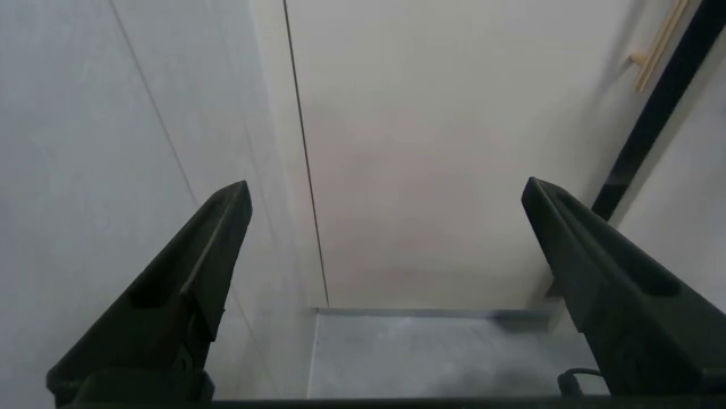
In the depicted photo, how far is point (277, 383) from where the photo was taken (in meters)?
0.489

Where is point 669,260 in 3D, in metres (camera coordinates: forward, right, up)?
(0.587, 0.495, -0.081)

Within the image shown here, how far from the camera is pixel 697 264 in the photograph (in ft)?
1.938

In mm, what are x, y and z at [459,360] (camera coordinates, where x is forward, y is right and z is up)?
(751, 197, -308)

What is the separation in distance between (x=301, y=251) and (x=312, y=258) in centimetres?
2.5

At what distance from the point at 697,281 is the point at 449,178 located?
522 millimetres

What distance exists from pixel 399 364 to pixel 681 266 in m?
0.519

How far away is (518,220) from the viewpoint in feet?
1.765

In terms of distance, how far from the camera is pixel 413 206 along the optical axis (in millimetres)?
501

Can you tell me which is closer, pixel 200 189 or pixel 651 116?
pixel 200 189

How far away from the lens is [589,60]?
0.354 metres

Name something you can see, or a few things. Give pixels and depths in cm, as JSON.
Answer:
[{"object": "grey floor", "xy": [408, 352], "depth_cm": 75.7}]

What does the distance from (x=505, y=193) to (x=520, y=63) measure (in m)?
0.185

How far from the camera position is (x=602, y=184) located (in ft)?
1.605

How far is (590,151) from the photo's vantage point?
444 mm

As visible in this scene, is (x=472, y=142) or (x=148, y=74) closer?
(x=148, y=74)

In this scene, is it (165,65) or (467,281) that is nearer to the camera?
(165,65)

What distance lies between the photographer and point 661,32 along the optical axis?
1.099ft
